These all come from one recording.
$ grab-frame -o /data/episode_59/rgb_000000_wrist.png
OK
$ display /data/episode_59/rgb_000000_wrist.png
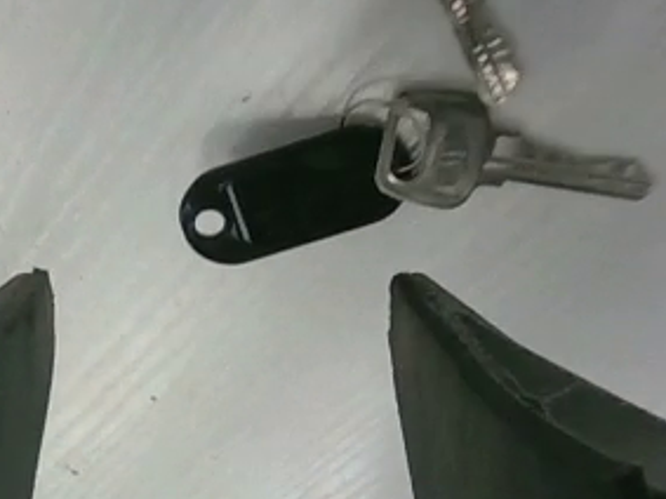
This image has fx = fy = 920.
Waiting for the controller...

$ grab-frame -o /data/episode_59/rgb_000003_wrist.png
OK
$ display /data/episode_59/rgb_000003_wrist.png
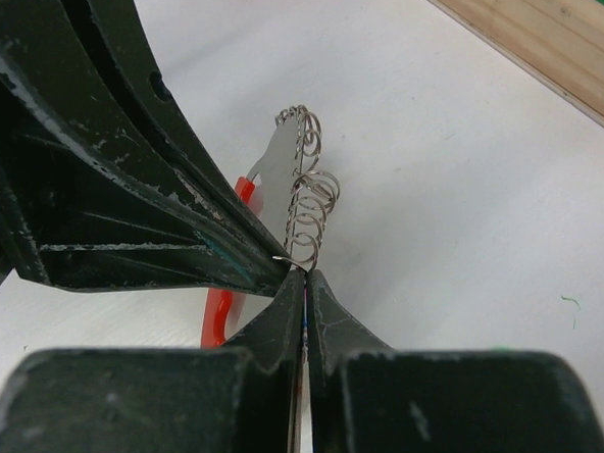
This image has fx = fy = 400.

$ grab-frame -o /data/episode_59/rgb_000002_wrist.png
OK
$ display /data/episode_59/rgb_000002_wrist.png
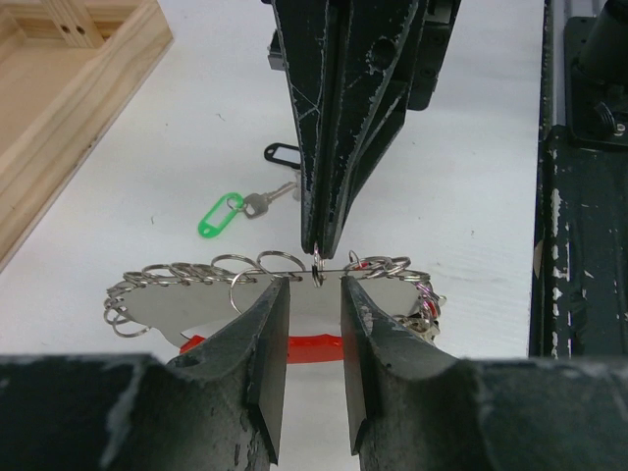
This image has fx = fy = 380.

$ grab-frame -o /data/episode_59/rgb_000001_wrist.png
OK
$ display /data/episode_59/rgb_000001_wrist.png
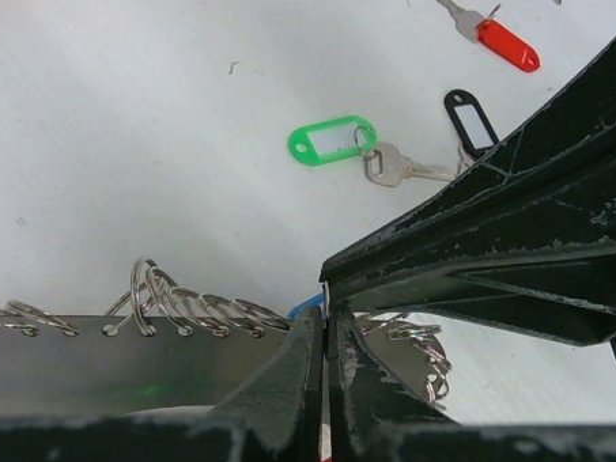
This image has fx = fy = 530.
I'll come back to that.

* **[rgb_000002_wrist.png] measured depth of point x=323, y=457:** 22 cm.
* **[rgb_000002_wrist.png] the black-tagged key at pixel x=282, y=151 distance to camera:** 36 cm.
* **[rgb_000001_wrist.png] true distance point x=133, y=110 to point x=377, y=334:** 16 cm.
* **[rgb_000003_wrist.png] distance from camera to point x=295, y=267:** 15 cm.
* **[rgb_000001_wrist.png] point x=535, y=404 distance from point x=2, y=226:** 25 cm.
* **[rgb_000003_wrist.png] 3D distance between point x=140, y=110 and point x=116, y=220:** 4 cm.
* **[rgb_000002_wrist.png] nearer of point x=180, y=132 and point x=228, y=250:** Point x=228, y=250.
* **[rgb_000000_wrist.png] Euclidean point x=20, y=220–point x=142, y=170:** 4 cm.
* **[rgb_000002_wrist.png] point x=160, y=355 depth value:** 26 cm.
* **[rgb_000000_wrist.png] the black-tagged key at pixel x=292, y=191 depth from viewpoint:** 19 cm.
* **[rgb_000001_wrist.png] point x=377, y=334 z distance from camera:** 15 cm.
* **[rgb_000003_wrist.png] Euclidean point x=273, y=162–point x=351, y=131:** 8 cm.
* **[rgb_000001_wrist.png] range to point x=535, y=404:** 25 cm.
